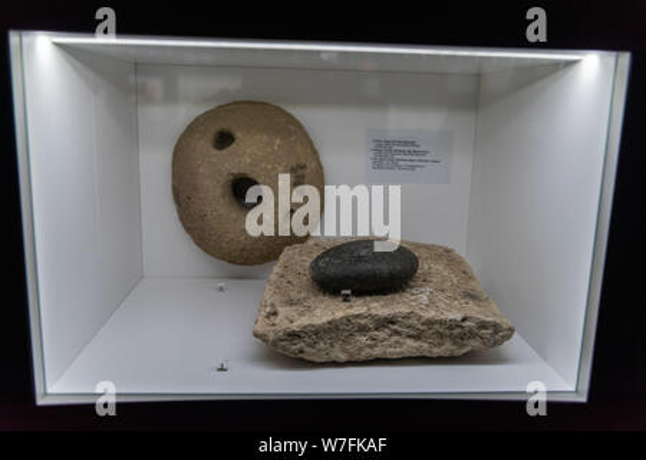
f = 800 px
The round quern stone located at (234, 171) — how wide is it in reality? Tell me briefly. 0.29 metres, roughly.
So which is larger, the beige stone located at (379, 318) or else the dark grinding stone located at (363, 268)? Answer in a sentence. my pick is the beige stone
